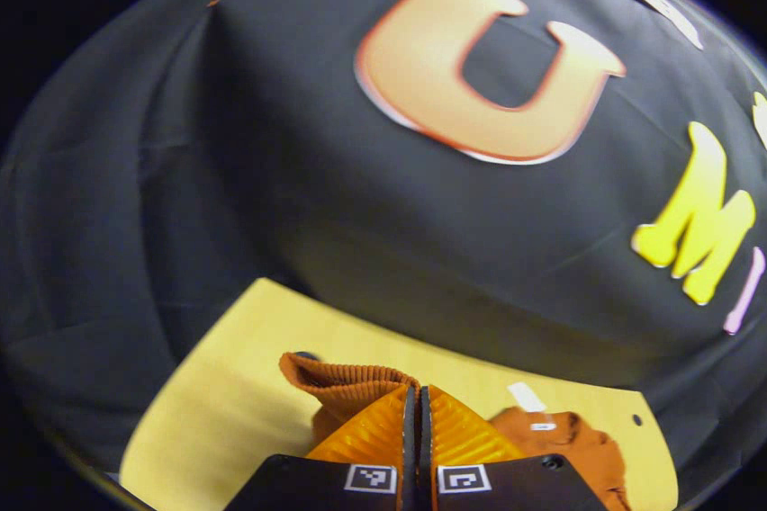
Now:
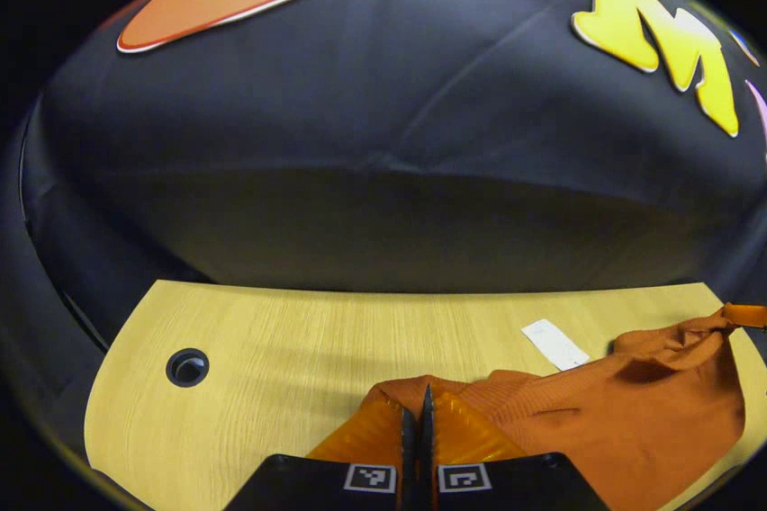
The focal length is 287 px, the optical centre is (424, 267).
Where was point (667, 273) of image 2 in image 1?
[611, 381]
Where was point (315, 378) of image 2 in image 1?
hidden
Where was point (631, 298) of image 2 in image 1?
[577, 392]
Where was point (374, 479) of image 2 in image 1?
on the gripper
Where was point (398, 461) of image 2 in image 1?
on the gripper
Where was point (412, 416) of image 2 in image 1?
on the gripper
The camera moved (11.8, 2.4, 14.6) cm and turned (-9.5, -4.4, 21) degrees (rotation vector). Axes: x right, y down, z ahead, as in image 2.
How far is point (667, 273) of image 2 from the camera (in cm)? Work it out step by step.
Match in image 1: (611, 381)
Lens distortion: too large to triangulate
Depth by eye ~ 39.6 cm
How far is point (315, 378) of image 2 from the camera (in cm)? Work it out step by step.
Match in image 1: hidden, so can't triangulate
Depth by eye ~ 23.1 cm
